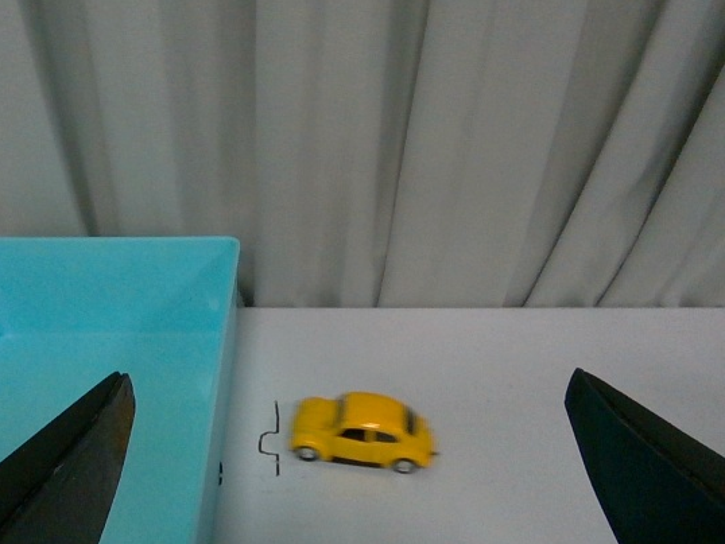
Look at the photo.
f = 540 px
Estimate the left/right move needed to align the gripper with the yellow beetle toy located at <361, 430>.
0.041 m right.

How far do you have to raise or lower the gripper, in its own frame, to point straight at the yellow beetle toy located at <361, 430>?
0.227 m down.

Ignoring left-right and up-down, how far ahead of the fingers along the gripper's axis is the yellow beetle toy located at <361, 430>?
About 0.197 m.

